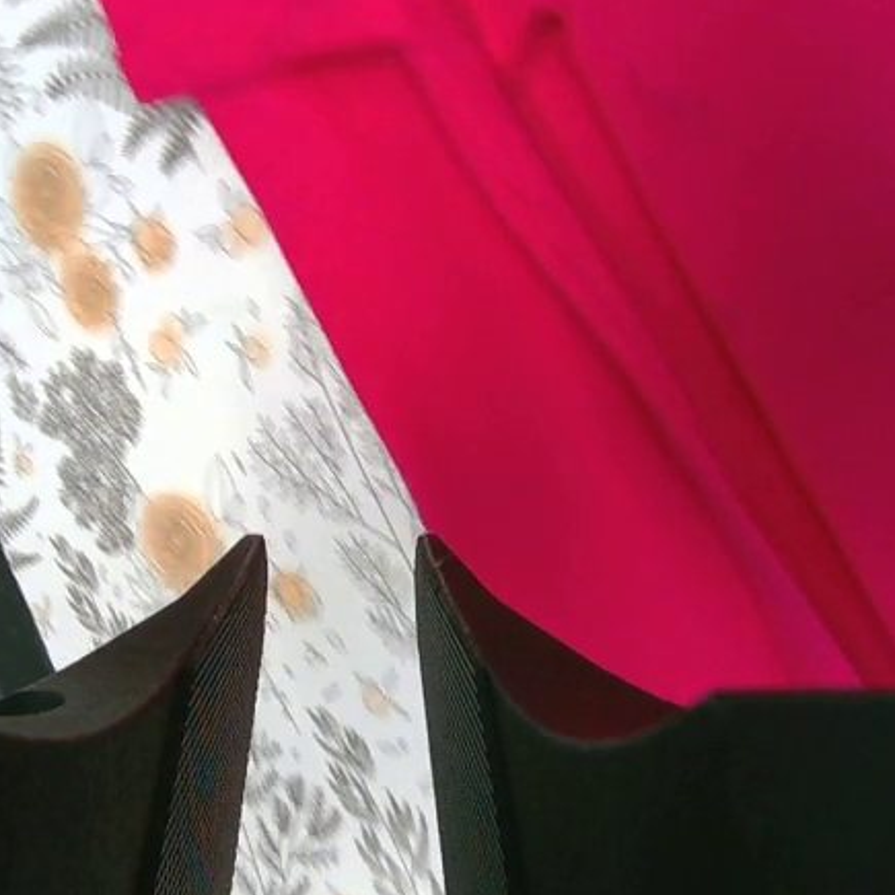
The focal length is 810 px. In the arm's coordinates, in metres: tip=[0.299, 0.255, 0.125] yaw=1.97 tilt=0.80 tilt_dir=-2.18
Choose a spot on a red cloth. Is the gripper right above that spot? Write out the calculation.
Red cloth: at (667, 455)
Spot straight below the gripper: (514, 446)
Gap right in the picture: about 0.043 m
Gap up in the picture: about 0.001 m
Picture right, in the arm's axes = (cos(yaw), sin(yaw)) = (cos(1.97), sin(1.97)) = (-0.389, 0.921)
Picture up, in the arm's axes = (-sin(yaw), cos(yaw)) = (-0.921, -0.389)
Move = gap right * picture right + gap up * picture up = 0.043 * (-0.389, 0.921) + 0.001 * (-0.921, -0.389) = (-0.018, 0.039) m
Goal = tip + move = (0.299, 0.255) + (-0.018, 0.039) = (0.281, 0.294) m
Length of the move = sqrt((-0.018)^2 + 0.039^2) = 0.043 m
Lined up (within 0.02 m)? 0.043 >= 0.02, so no
